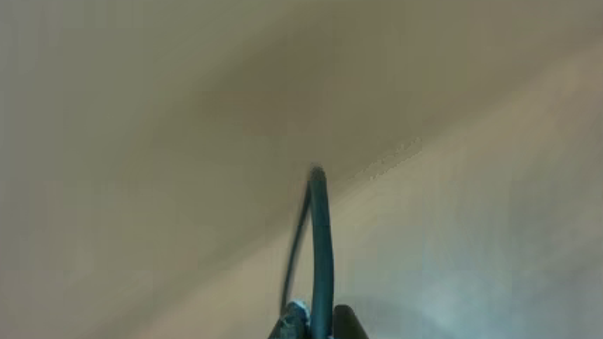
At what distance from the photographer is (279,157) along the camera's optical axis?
1.239ft

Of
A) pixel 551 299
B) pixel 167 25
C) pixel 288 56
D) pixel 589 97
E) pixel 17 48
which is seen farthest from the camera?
pixel 589 97

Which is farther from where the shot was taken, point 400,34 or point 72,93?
point 400,34

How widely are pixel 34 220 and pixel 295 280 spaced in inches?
8.38

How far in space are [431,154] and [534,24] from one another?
152 millimetres

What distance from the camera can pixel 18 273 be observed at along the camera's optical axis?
0.343 meters

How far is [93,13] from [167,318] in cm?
31.0

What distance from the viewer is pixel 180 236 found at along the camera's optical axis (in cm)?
39.2

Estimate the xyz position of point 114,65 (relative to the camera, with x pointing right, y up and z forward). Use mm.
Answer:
(-105, 59, 260)

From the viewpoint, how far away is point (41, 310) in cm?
38.3

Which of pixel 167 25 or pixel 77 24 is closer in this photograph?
pixel 77 24

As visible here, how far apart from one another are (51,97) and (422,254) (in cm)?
29.7

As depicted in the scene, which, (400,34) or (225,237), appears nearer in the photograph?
(400,34)

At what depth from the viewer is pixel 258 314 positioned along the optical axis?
415 mm

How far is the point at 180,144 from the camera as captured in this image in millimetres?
322

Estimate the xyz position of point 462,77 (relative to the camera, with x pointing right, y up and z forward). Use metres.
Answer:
(0.149, 0.085, 0.410)

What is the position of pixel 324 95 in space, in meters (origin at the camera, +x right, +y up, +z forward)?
(0.018, 0.057, 0.349)

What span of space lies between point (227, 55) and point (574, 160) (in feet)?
0.985

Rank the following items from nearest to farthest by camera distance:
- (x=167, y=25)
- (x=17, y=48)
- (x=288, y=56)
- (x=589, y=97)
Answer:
(x=17, y=48) < (x=167, y=25) < (x=288, y=56) < (x=589, y=97)

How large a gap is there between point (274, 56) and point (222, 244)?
198 millimetres

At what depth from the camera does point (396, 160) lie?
439mm

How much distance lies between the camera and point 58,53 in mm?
243

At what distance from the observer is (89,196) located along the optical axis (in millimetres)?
320
